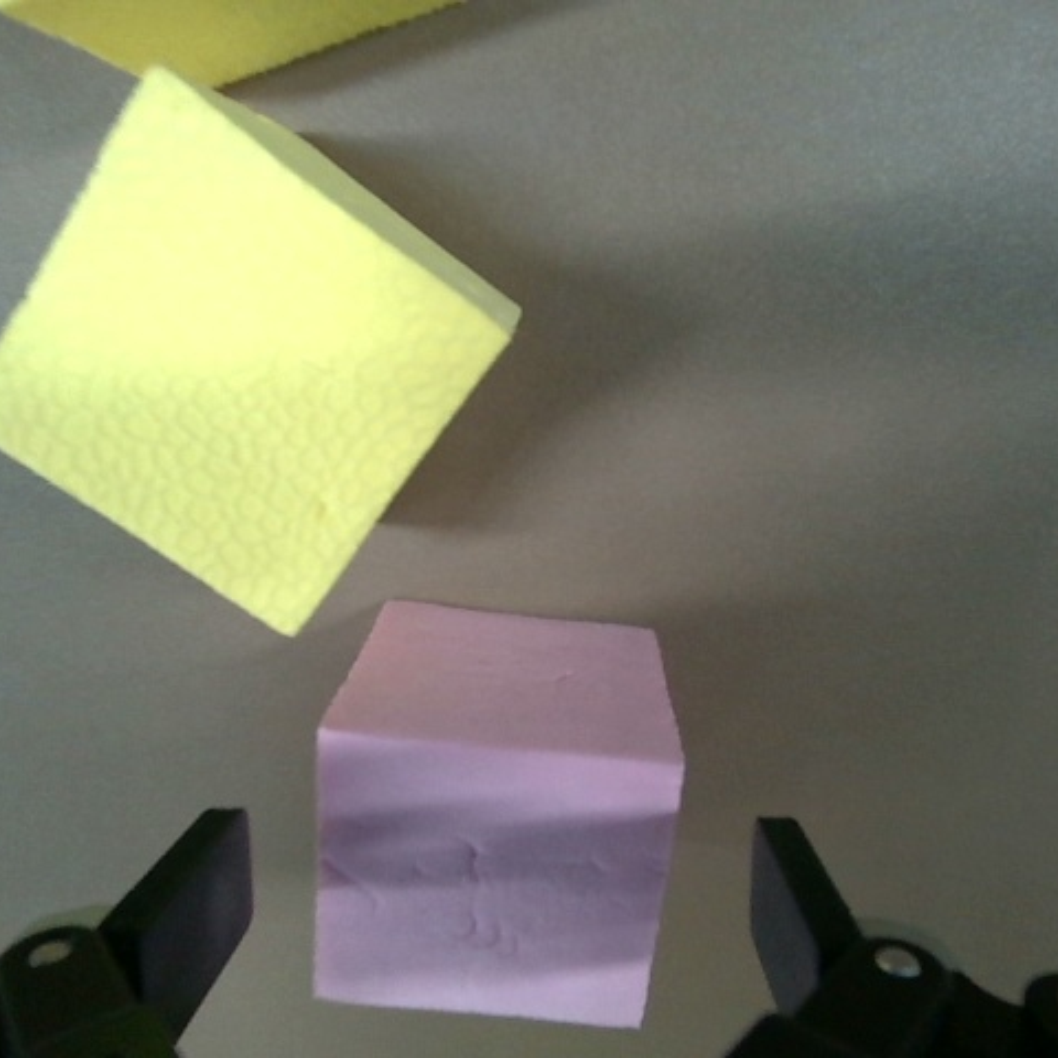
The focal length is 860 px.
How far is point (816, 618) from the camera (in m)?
0.20
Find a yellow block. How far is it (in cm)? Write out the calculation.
Position in the image: (230, 364)
Edge pixels: (58, 234), (412, 466)
Size in the image = sqrt((412 - 58)^2 + (466 - 234)^2) = 423 px
Physical size: about 5.8 cm
Distance = focal length * physical size / size in the image = 860 * 5.8 / 423 = 11.8 cm
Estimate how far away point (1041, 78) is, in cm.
16.6
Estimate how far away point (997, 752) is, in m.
0.21
